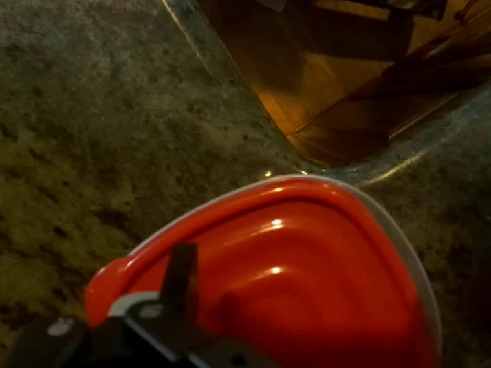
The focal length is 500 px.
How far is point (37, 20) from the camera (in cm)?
31.6
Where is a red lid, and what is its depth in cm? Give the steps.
Position in the image: (307, 287)
Edge pixels: (85, 295), (406, 268)
Size in the image = sqrt((406 - 85)^2 + (295 - 268)^2) = 322 px
True size ≈ 16.1 cm
Depth = focal length * true size / size in the image = 500 * 16.1 / 322 = 25.0 cm
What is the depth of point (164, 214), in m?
0.34
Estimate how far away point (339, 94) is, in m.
1.20
